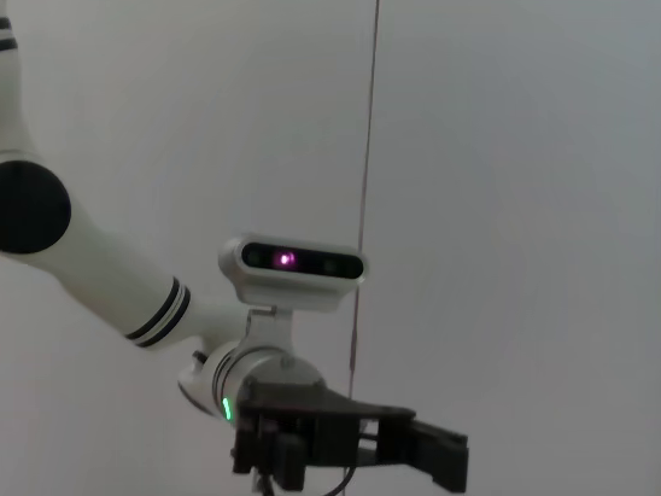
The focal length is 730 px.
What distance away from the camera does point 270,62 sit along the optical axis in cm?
67.7

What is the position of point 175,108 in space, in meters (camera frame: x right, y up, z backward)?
(-0.140, 0.127, -0.667)

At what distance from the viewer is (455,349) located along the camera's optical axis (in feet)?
2.33

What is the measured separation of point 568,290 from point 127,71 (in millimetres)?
469

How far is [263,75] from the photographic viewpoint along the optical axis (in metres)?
0.68

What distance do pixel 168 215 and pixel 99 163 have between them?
0.07m

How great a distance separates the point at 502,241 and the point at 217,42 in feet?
1.08

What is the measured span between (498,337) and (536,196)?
0.473ft

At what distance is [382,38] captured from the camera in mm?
692

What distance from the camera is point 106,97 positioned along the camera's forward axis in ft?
2.17

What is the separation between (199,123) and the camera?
67.0cm

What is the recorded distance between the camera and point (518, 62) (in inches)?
28.02

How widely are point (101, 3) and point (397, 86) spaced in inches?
10.88

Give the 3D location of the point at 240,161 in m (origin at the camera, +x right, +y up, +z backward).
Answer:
(-0.083, 0.080, -0.675)

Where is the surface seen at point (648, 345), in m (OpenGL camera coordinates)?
(0.322, -0.099, -0.741)

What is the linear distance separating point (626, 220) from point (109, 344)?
0.52 metres

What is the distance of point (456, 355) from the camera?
712mm

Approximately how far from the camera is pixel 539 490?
0.73 m
